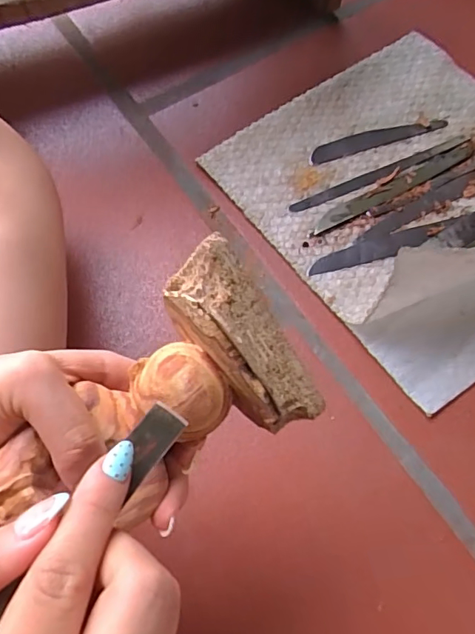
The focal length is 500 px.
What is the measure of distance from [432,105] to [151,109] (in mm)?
285

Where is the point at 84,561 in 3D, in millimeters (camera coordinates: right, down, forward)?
(-46, 73, 145)

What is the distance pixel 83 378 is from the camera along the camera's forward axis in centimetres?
22.1

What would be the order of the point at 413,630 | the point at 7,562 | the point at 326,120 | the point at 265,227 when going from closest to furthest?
the point at 7,562, the point at 413,630, the point at 265,227, the point at 326,120

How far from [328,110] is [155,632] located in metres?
0.494

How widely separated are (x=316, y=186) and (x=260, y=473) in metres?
0.267

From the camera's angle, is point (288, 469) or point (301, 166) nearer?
point (288, 469)

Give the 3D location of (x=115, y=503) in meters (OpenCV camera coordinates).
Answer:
(-0.040, 0.062, 0.162)

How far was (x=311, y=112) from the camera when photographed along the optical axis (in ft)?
1.700

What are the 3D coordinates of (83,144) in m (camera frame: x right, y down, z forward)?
(-0.153, -0.171, 0.501)

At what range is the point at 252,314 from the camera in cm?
19.4

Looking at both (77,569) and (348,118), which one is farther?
(348,118)

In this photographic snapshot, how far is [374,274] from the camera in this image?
1.444ft

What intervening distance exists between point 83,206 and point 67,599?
386 mm

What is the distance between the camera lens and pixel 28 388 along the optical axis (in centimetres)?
18.7

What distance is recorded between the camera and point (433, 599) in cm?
33.6

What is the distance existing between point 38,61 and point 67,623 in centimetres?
58.2

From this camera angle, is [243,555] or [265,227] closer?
[243,555]

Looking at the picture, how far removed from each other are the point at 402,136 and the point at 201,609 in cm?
45.4

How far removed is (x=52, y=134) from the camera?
505mm

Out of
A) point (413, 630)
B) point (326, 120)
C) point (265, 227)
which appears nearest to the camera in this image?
point (413, 630)

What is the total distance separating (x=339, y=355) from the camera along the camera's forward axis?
1.354ft

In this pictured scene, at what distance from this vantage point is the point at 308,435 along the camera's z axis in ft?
1.221
